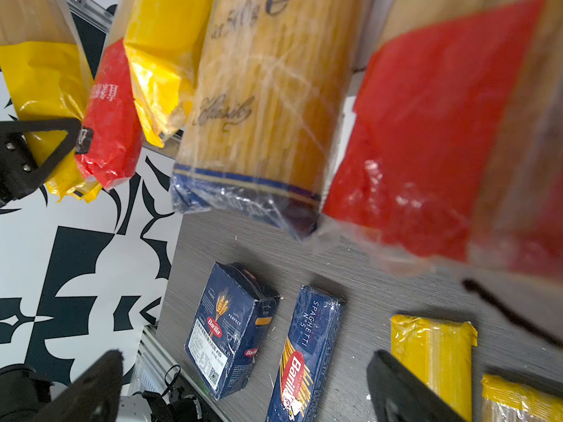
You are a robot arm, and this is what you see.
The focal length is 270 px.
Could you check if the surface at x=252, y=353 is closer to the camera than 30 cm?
no
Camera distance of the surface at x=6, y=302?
approx. 52.6 cm
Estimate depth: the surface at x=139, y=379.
approx. 76.0 cm
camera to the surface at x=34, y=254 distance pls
approx. 55.2 cm
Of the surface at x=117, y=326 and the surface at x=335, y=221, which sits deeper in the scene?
the surface at x=117, y=326
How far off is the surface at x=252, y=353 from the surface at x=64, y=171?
approx. 40.7 cm
